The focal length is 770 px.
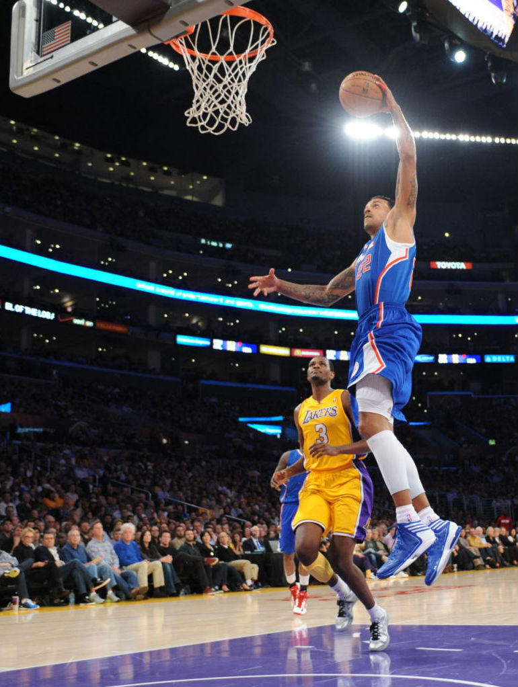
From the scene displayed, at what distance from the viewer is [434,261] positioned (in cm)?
4666

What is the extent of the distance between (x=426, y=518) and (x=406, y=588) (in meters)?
9.13

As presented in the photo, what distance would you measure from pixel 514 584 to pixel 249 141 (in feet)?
105

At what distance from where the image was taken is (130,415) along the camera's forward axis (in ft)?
107

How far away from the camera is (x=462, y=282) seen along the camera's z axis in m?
46.3

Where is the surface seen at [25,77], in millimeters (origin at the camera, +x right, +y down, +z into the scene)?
(-1903, -2166, 6297)

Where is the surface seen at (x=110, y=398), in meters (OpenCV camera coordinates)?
(-6.46, 2.39, 33.69)

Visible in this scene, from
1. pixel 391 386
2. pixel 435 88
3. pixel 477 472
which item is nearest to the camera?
pixel 391 386

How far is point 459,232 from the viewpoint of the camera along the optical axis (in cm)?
5169

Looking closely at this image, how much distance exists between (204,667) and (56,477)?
53.0 feet

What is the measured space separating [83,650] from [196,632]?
1289 millimetres

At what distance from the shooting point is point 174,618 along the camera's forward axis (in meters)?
8.35

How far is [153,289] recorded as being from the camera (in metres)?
37.6

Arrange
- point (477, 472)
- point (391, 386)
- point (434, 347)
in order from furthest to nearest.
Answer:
point (434, 347), point (477, 472), point (391, 386)

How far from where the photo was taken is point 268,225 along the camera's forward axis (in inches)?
1793

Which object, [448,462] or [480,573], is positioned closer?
[480,573]

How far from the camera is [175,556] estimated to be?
13.1 metres

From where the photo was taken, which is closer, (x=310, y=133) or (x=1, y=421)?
(x=1, y=421)

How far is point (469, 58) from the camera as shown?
25719 millimetres

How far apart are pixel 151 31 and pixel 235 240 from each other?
37.4m

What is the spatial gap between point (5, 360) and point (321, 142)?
64.9 ft

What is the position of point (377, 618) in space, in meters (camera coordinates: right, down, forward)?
(0.80, 1.88, 5.27)

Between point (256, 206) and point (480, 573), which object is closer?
point (480, 573)
